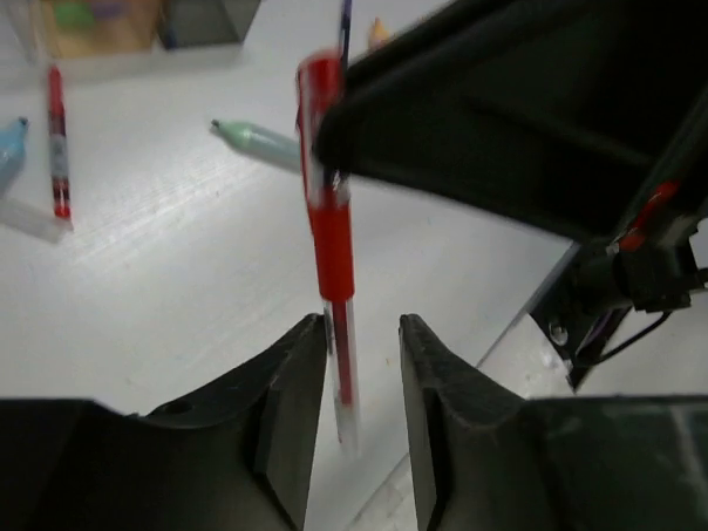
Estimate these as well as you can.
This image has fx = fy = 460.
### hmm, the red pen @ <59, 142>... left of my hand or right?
Left, as far as I can tell.

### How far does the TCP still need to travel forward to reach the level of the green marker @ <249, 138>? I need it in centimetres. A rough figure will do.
That'd be 25 cm.

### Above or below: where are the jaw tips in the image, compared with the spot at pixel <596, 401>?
The jaw tips appear above the spot at pixel <596, 401> in the image.

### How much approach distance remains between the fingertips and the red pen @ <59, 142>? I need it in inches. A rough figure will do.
Approx. 7 in.

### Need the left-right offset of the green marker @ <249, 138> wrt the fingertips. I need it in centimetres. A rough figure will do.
I'd say 10 cm to the left.

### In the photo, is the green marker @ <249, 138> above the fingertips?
Yes.

